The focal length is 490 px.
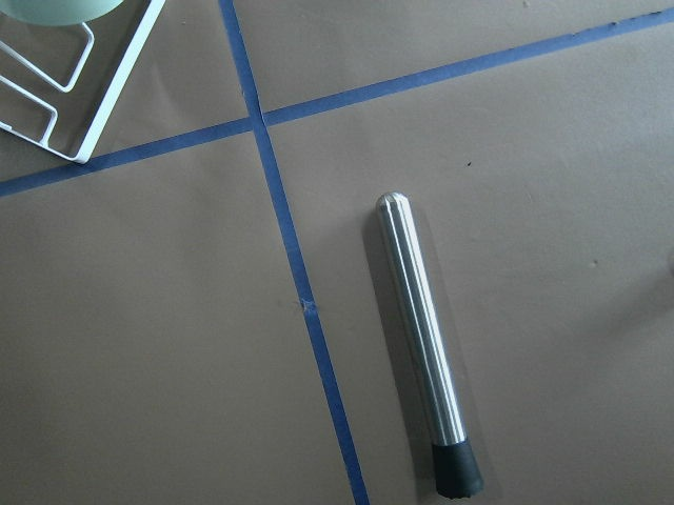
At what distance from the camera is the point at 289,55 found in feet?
1.116

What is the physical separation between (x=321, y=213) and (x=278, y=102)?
8.2 cm

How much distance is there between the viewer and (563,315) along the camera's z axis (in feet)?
1.143

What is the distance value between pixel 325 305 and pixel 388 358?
0.057 meters

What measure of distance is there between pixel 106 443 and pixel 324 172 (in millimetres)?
240

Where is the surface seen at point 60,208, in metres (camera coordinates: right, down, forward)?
(-0.189, -0.032, 0.335)

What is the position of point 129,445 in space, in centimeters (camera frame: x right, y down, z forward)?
(-14.4, 13.1, 33.7)

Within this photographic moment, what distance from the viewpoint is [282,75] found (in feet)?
1.116

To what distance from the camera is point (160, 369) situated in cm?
33.8

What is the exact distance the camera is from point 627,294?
1.148 ft

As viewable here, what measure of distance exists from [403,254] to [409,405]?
0.353 ft

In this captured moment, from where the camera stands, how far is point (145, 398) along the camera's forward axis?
1.106ft

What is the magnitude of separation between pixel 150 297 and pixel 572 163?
1.019ft

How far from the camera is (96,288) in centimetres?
33.6

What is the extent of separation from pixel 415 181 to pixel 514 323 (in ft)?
0.402

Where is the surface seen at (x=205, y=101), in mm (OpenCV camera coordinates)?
(-91, -106, 338)

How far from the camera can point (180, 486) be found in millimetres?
338

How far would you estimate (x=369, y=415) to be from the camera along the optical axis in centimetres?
34.3
